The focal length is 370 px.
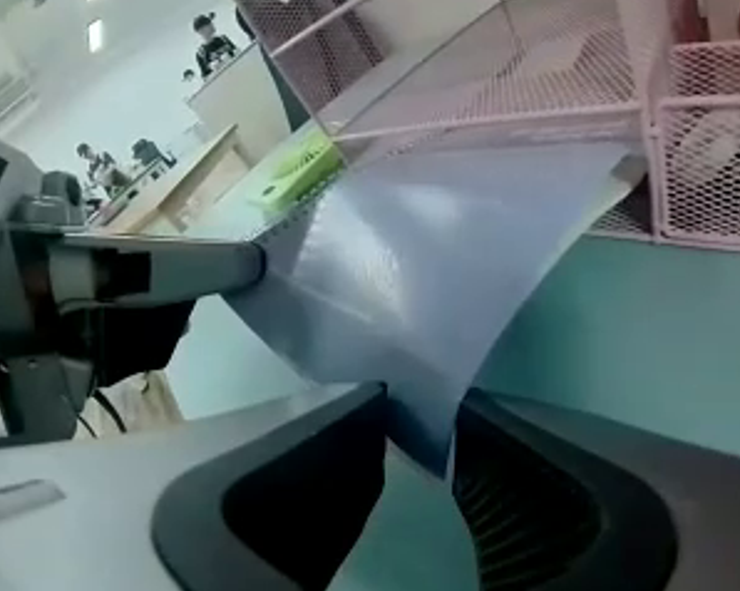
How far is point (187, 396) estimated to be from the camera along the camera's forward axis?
11.98 inches

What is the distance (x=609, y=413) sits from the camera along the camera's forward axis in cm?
13.2

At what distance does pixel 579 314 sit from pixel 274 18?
27.6 cm

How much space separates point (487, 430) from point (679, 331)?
107mm

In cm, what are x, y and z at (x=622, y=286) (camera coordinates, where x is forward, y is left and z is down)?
(15.6, -12.0, 0.1)

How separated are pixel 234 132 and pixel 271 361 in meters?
1.788

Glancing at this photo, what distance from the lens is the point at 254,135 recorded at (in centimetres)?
175.7

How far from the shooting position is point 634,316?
0.474 ft

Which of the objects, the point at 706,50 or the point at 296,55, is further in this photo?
the point at 296,55

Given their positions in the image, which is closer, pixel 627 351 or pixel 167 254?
pixel 627 351

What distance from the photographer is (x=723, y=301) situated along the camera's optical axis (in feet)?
0.390

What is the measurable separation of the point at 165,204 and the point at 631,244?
1.351m

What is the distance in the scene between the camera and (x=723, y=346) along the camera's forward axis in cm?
11.2

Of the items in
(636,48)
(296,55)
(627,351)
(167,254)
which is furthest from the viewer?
(296,55)

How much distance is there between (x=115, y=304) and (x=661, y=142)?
25.3 cm

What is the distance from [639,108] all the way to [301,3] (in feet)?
0.816

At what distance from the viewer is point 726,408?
10.2cm

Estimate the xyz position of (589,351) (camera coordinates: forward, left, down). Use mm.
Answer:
(151, -96, 29)

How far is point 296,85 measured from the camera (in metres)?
0.246

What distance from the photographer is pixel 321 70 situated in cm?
25.5

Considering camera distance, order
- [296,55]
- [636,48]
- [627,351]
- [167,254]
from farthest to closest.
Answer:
[296,55], [167,254], [627,351], [636,48]

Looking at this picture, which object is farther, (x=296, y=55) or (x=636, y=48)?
(x=296, y=55)

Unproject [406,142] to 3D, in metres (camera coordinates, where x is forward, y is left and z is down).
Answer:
(0.218, -0.021, -0.095)
